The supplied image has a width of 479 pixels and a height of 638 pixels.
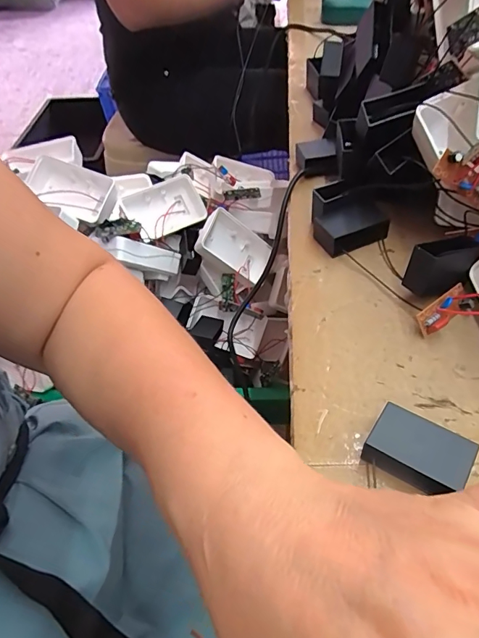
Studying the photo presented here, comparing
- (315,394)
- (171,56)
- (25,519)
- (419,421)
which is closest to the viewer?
(419,421)

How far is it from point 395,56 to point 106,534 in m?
0.456

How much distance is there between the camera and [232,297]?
0.527 m

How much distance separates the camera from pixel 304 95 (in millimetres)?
496

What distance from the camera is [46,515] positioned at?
1.001 ft

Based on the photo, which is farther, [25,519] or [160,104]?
[160,104]

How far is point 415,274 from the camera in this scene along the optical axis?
285 mm

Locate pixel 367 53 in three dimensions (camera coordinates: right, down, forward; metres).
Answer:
(0.109, -0.219, 0.372)

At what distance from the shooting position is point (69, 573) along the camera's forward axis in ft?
0.952

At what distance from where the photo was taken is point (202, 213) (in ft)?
1.823

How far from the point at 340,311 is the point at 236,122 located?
717mm

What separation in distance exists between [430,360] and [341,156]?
180 millimetres

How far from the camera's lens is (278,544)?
11.7 centimetres

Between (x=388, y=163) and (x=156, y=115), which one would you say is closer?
(x=388, y=163)

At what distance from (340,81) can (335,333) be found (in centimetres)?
25.1

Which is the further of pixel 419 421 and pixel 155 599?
pixel 155 599

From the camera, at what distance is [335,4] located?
644 millimetres

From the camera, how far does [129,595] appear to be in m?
0.346

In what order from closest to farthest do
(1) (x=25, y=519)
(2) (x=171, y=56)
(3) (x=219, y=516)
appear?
(3) (x=219, y=516) → (1) (x=25, y=519) → (2) (x=171, y=56)

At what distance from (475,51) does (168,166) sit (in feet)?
1.413

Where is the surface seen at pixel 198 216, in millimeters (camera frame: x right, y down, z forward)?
(-47, -124, 560)

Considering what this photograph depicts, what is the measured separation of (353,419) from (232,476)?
10.8 cm

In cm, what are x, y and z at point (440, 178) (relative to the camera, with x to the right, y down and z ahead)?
(12.8, -8.8, 26.9)
